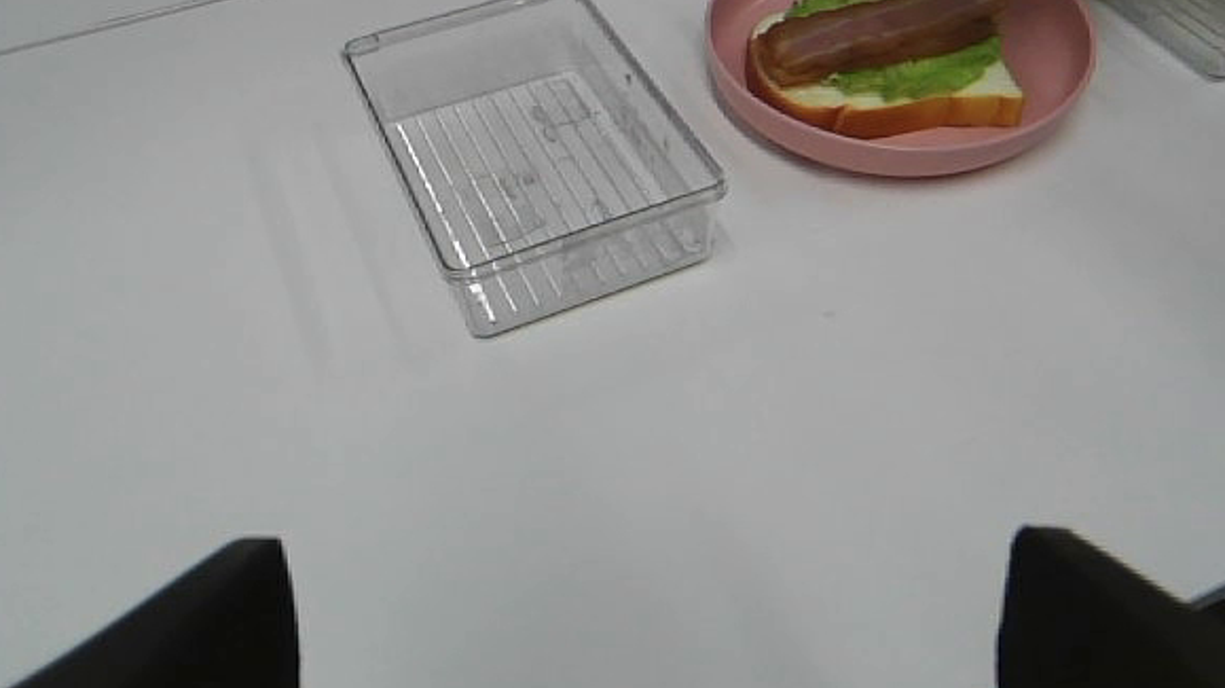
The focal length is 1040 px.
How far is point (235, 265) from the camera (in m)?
0.506
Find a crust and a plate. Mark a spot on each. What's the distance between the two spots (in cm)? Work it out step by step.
Crust: at (948, 111), depth ≈ 54.2 cm
Plate: at (1046, 22), depth ≈ 58.4 cm
Gap across the image ≈ 8.7 cm
Depth gap = 58.4 - 54.2 = 4.2 cm
Straight-line distance = √(gap across the image² + depth gap²) = √(8.7² + 4.2²) = 9.7 cm
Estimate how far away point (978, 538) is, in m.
0.397
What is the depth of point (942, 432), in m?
0.430
